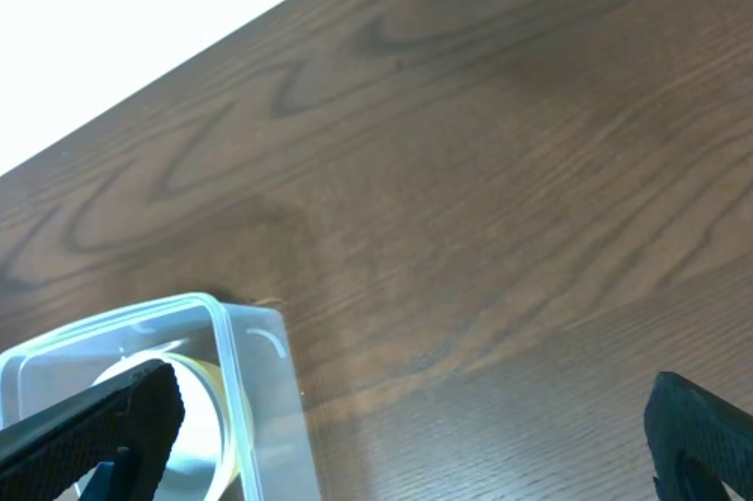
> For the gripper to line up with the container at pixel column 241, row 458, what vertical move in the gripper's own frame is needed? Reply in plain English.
About 15.5 centimeters down.
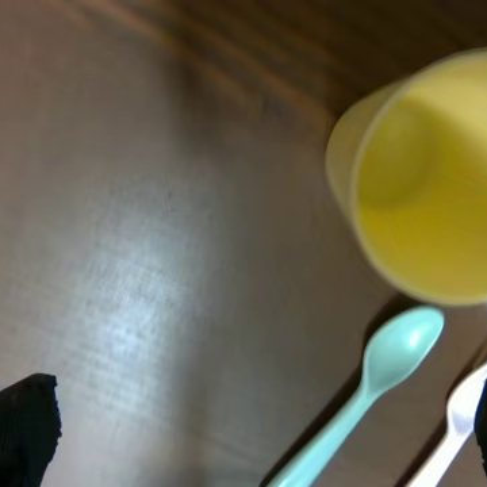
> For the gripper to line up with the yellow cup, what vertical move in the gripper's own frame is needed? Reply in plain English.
About 2.4 centimeters up.
